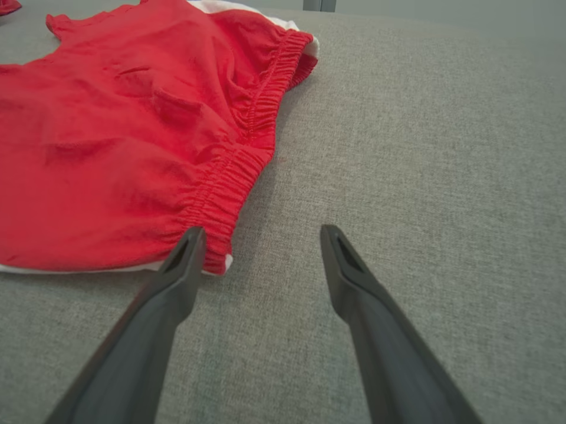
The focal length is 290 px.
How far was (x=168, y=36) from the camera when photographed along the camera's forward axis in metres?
0.21

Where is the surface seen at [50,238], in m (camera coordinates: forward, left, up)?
(0.136, 0.119, -0.014)

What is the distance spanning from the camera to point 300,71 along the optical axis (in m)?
0.22

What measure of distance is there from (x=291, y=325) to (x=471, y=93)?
0.715 ft

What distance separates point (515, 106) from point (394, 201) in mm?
142

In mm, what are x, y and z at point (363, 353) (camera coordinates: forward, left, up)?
(75, -20, -35)

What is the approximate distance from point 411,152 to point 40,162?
0.23m

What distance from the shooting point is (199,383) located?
0.380 feet

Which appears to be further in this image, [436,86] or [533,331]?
[436,86]

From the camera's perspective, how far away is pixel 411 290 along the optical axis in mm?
138

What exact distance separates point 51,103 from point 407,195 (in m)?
0.23

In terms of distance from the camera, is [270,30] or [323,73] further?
[323,73]

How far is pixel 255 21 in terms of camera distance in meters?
0.20

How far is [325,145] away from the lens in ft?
0.61

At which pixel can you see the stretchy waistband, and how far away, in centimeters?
(252,148), 14.8 centimeters

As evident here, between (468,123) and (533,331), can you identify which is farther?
(468,123)

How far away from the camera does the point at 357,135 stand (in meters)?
0.19

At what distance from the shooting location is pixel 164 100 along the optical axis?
0.545 feet
